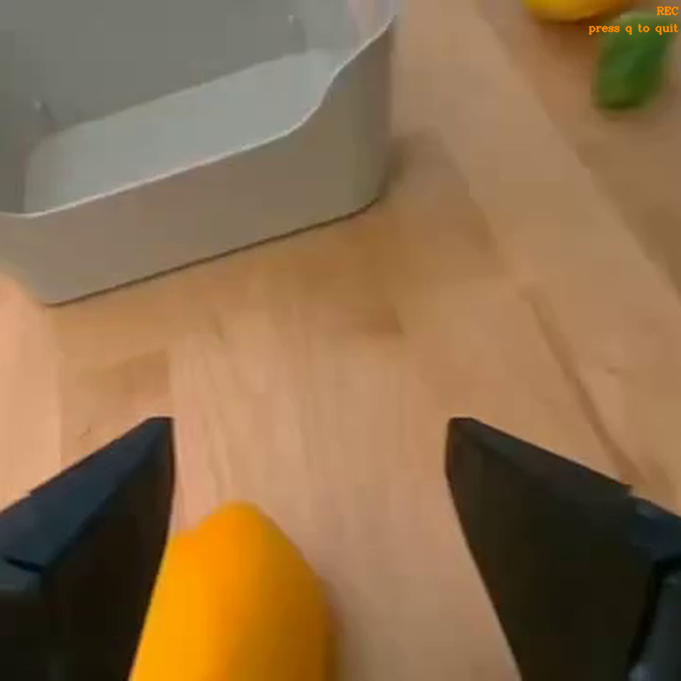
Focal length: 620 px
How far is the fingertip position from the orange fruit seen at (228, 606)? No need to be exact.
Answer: 61 millimeters
